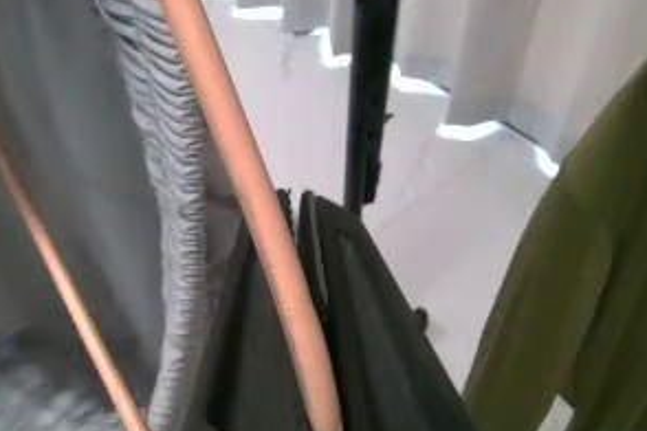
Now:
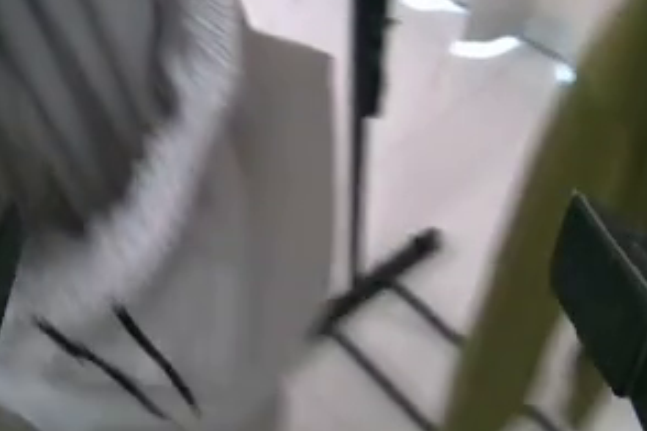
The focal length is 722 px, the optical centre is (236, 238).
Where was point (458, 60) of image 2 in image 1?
[444, 141]
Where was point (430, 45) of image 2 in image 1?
[415, 126]
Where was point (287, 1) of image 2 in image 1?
[278, 78]
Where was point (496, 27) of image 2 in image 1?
[479, 112]
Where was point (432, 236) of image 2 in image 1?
[420, 316]
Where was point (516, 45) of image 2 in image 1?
[497, 129]
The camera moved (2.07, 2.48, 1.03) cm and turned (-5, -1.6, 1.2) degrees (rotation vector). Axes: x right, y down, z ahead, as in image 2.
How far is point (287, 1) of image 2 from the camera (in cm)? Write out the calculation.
Same point in image 1: (278, 78)
Lens distortion: small
Corrected for the turn = (278, 78) rotated by (5, 1.6, -1.2) degrees = (295, 9)
Parallax in x = 295 - 287 = 8 px, too small to triangulate
Depth ~ 178.4 cm
